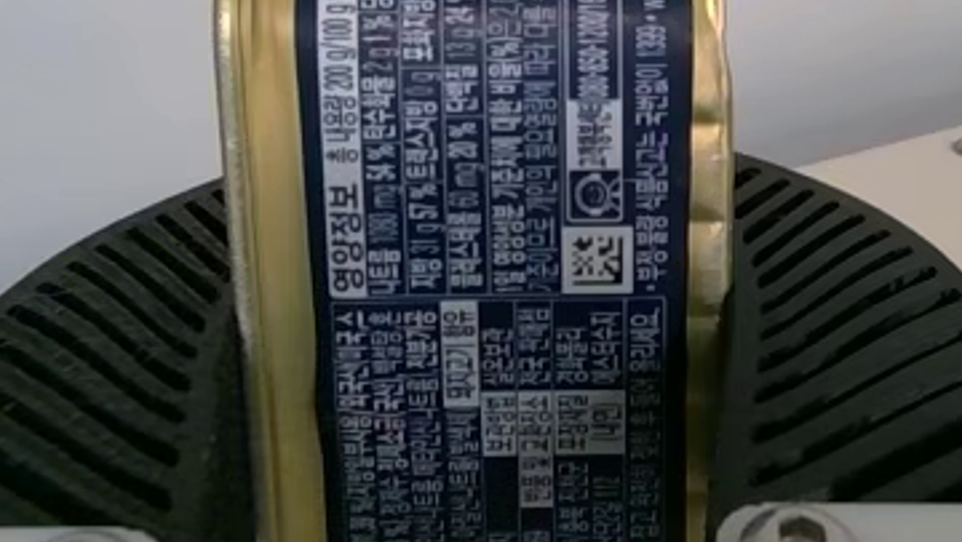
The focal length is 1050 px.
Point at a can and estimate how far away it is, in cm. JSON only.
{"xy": [490, 313], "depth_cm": 10.0}
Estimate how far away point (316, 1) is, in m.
0.094
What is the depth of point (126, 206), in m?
0.470
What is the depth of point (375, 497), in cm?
10.3
